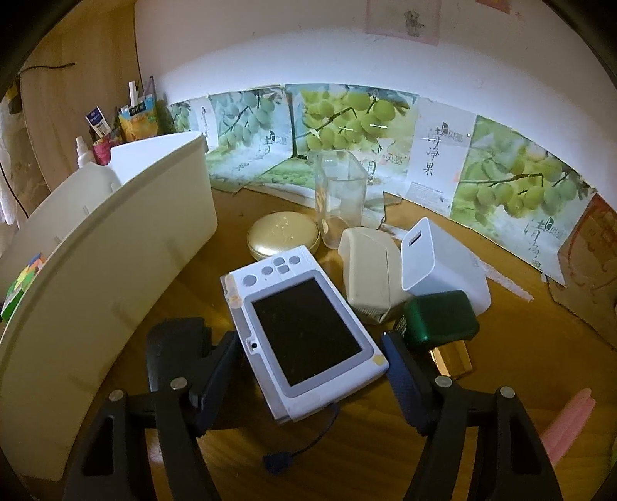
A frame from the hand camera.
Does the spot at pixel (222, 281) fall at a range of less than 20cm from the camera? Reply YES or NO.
YES
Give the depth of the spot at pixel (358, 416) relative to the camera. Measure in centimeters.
10.3cm
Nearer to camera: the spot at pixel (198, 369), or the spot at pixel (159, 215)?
The spot at pixel (198, 369)
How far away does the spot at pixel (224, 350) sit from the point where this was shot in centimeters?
9.5cm
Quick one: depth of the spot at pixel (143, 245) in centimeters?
11.9cm
